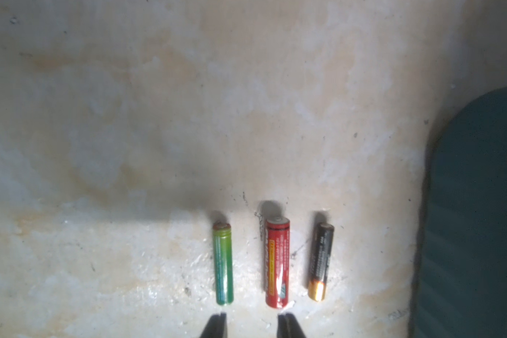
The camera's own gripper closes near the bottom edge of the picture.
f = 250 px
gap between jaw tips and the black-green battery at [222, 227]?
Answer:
5.0 centimeters, roughly.
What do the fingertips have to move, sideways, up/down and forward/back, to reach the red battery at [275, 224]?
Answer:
You'd move 0.9 centimeters right, 1.3 centimeters up and 4.4 centimeters forward.
